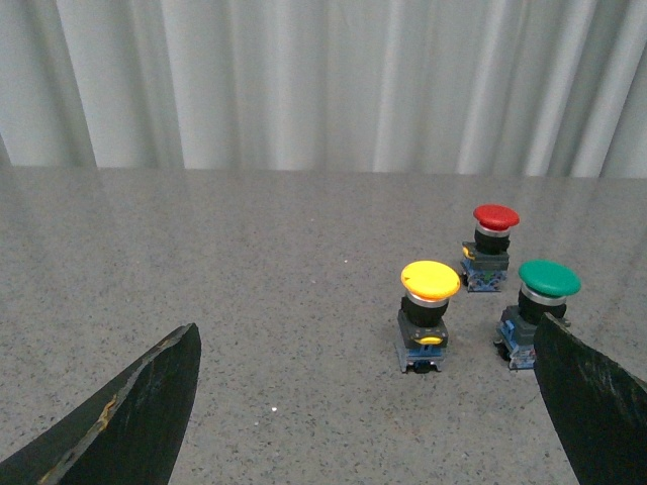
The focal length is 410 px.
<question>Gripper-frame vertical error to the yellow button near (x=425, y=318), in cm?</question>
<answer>Shift 10.8 cm down.</answer>
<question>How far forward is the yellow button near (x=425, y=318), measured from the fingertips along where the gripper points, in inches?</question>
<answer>5.3 in in the pointing direction.</answer>
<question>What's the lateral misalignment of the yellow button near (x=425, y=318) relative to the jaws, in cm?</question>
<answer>Roughly 6.0 cm right.</answer>
